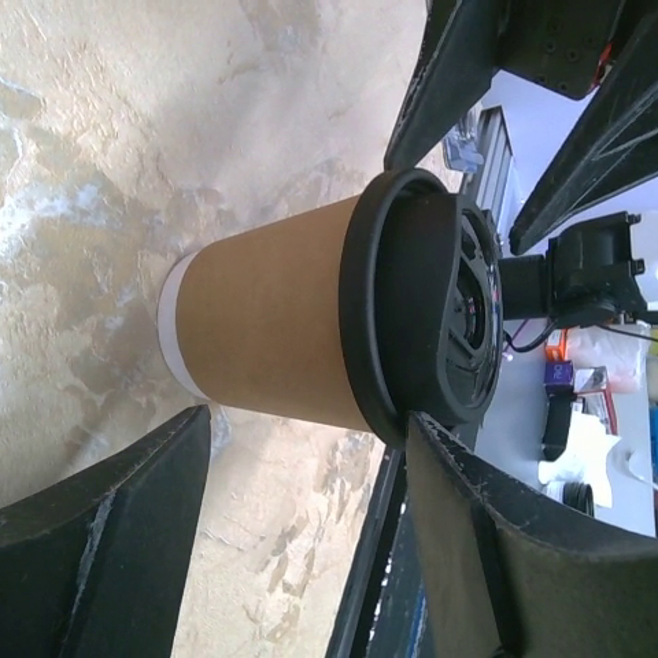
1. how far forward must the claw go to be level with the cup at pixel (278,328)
2.7 centimetres
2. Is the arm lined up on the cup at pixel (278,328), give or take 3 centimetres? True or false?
True
